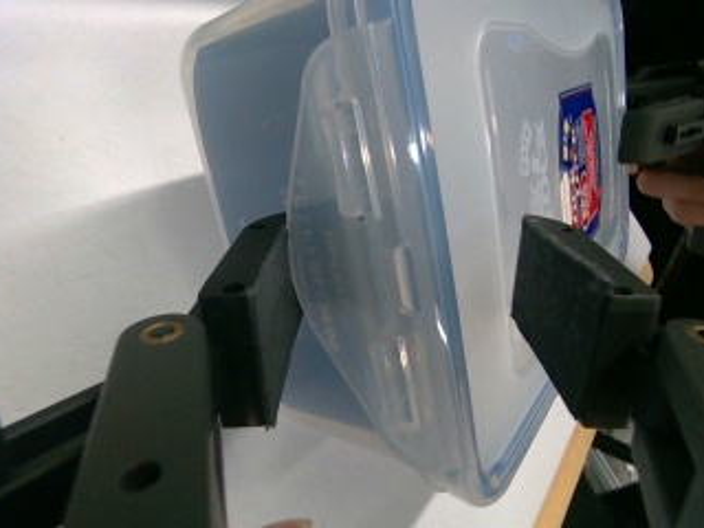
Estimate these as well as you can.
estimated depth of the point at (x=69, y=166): 14 cm.
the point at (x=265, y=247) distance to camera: 9 cm.
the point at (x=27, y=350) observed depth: 11 cm.
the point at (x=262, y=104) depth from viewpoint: 10 cm.
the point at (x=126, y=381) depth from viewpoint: 6 cm.
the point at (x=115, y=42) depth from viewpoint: 17 cm.
